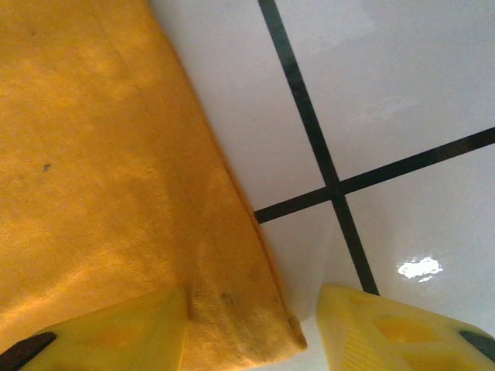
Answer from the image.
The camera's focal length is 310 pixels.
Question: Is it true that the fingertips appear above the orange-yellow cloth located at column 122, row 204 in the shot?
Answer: No.

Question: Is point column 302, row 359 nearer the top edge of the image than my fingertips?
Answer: No.

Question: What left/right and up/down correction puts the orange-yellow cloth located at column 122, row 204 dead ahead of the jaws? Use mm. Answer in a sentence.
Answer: The move is 39 millimetres left and 28 millimetres up.

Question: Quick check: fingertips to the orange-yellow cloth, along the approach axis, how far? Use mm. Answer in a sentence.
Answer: The orange-yellow cloth is 10 millimetres ahead.

